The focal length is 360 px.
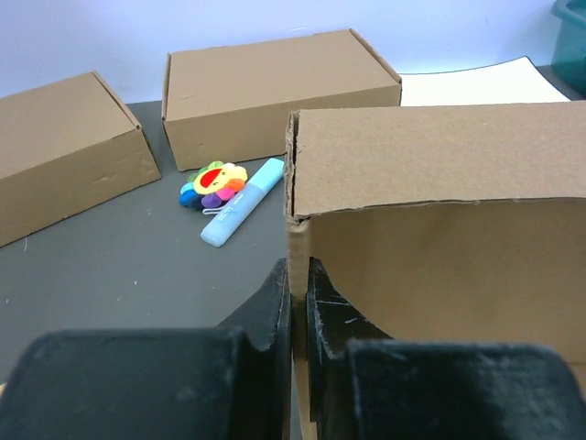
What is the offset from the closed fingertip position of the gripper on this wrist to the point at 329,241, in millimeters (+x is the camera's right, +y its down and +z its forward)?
(14, -9, 18)

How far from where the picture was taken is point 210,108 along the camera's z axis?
0.37 meters

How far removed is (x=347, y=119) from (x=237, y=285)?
0.20 m

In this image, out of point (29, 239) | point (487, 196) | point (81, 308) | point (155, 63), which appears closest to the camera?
point (487, 196)

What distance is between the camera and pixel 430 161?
0.11 m

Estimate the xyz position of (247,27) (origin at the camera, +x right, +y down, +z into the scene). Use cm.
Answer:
(-7.1, -27.4, 50.2)

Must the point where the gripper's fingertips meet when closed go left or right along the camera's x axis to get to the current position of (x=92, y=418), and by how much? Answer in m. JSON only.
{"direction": "left", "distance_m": 0.018}

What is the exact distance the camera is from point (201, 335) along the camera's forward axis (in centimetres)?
3.4

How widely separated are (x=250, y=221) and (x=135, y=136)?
0.473ft

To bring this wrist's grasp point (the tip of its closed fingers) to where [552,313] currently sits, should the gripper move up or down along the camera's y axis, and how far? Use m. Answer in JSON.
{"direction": "down", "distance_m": 0.033}

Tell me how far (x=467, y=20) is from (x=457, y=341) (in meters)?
0.62

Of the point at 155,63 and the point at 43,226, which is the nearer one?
the point at 43,226

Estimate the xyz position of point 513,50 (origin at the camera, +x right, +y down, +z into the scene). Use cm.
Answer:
(34.0, -26.8, 55.8)

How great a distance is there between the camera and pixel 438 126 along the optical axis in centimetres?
12.5

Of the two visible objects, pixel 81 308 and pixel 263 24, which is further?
pixel 263 24

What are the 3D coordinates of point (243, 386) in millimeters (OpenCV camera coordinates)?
(-6, 18, 38)

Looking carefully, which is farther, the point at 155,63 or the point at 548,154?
the point at 155,63

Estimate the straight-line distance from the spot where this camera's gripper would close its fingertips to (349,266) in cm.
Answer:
3.7

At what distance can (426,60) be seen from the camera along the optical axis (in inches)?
21.92

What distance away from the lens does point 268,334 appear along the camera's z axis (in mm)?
74

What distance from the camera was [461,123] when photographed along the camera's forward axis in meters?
0.13

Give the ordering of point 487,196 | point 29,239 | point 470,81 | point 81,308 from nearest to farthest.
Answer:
point 487,196, point 81,308, point 29,239, point 470,81

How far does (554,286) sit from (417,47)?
1.534 ft

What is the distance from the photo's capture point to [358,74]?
0.41m

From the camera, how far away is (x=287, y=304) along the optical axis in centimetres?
9.6

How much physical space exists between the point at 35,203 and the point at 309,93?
0.29m

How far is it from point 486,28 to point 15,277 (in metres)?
0.67
